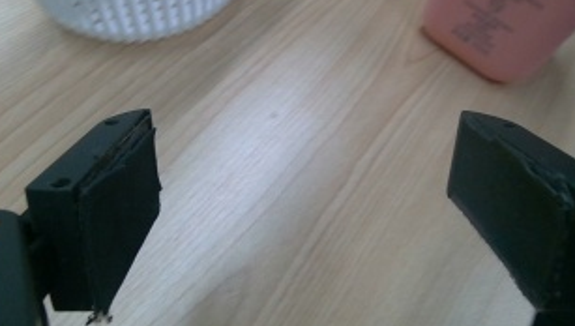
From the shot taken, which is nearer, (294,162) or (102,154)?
(102,154)

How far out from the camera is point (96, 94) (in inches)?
7.46

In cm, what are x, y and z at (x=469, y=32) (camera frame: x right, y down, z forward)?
(9.4, -6.8, 20.9)

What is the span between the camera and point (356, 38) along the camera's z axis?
22.7 centimetres

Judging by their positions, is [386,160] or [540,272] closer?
[540,272]

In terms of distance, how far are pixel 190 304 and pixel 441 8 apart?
0.188 meters

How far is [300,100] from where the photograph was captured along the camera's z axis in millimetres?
202

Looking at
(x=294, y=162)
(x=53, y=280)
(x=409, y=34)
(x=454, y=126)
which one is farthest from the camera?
(x=409, y=34)

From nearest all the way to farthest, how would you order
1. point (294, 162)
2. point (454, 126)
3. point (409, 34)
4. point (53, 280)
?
point (53, 280), point (294, 162), point (454, 126), point (409, 34)

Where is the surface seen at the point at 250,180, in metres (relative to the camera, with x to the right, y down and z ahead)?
(-0.016, 0.008, 0.178)

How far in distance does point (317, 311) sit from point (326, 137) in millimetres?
78

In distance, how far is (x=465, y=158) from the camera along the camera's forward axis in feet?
0.328

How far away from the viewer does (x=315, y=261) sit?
0.541 ft

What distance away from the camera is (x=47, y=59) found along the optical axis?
0.196 m

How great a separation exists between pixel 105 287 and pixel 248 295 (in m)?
0.083

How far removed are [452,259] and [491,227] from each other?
87 mm

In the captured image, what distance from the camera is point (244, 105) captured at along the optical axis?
0.645ft

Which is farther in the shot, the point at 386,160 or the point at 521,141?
the point at 386,160

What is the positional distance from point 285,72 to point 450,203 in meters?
0.102

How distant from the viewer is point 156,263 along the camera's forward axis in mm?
157

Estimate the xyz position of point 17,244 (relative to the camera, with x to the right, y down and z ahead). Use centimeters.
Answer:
(-4.3, 1.3, 6.4)

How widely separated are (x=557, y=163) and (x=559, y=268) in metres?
0.019

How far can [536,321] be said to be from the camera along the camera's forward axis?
0.166 meters
